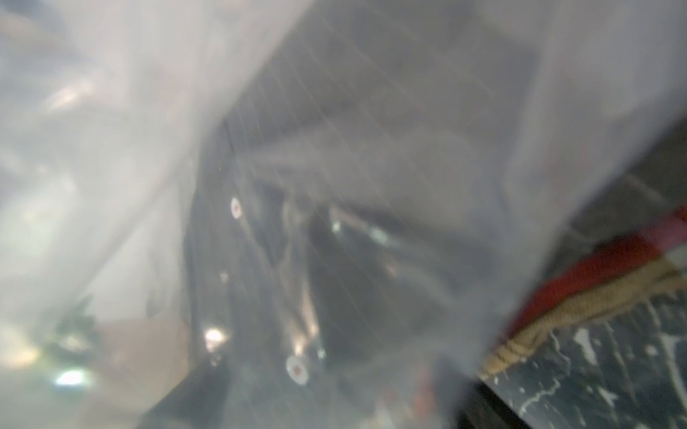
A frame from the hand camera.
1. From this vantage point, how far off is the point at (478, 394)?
8.4 cm.
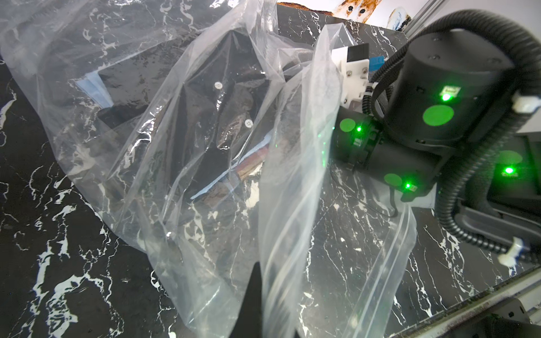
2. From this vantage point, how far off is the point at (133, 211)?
24.4 cm.
